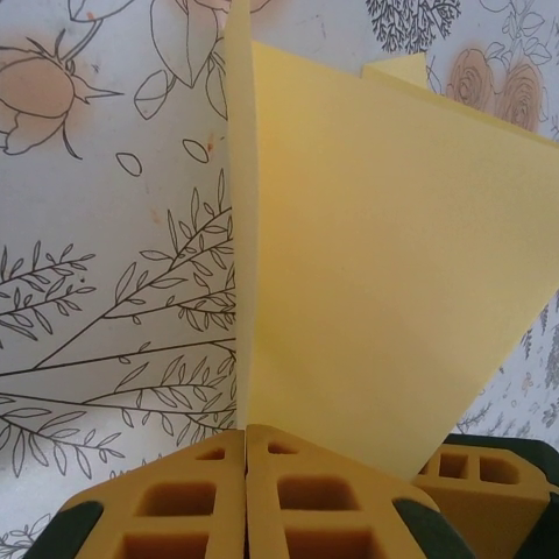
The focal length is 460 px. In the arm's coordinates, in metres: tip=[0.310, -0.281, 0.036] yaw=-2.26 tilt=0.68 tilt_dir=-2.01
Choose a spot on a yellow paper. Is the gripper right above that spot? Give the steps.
Yellow paper: at (422, 221)
Where the gripper would land: (180, 398)
Error right in the image ≈ 0.044 m
Error up in the image ≈ 0.043 m
Image right, in the arm's axes = (cos(yaw), sin(yaw)) = (cos(-2.26), sin(-2.26)) = (-0.636, -0.772)
Image up, in the arm's axes = (-sin(yaw), cos(yaw)) = (0.772, -0.636)
Move = error right × image right + error up × image up = 0.044 × (-0.636, -0.772) + 0.043 × (0.772, -0.636) = (0.005, -0.061) m
Goal = tip + move = (0.310, -0.281) + (0.005, -0.061) = (0.315, -0.342) m
Distance to move = √(0.005² + (-0.061)²) = 0.061 m
Lined up (within 0.02 m)? 0.061 ≥ 0.02, so no
